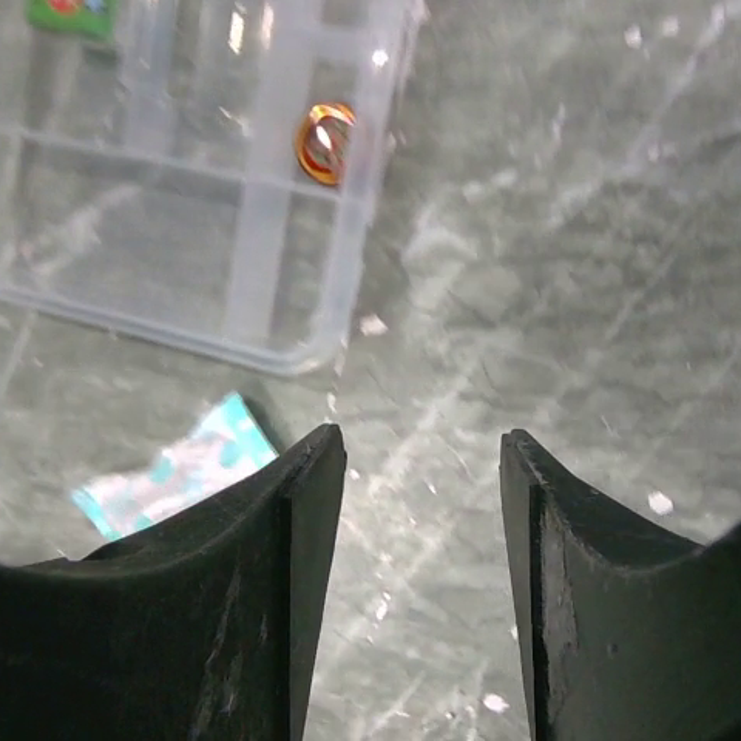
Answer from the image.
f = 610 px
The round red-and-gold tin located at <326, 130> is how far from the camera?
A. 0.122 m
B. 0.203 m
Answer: B
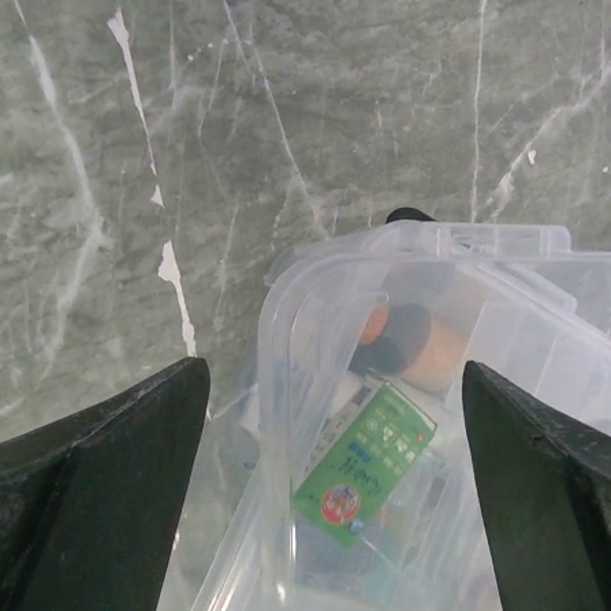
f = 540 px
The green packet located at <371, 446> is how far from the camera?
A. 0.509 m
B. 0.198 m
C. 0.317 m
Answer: B
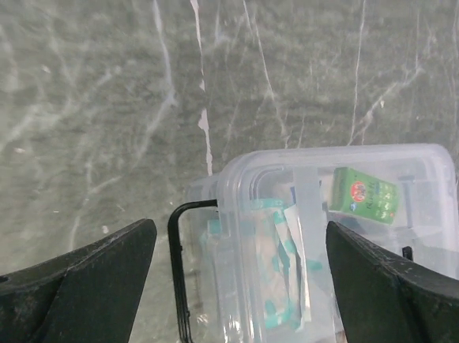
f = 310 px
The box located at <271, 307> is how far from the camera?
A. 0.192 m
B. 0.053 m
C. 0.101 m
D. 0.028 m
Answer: A
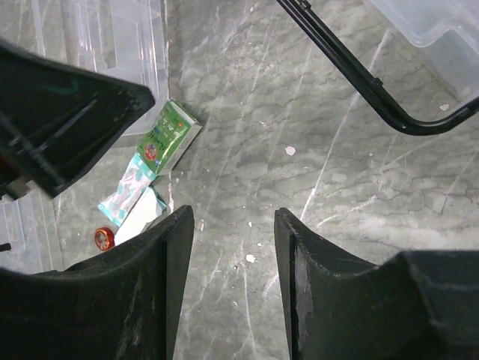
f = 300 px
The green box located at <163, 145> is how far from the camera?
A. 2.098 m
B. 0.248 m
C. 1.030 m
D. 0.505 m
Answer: B
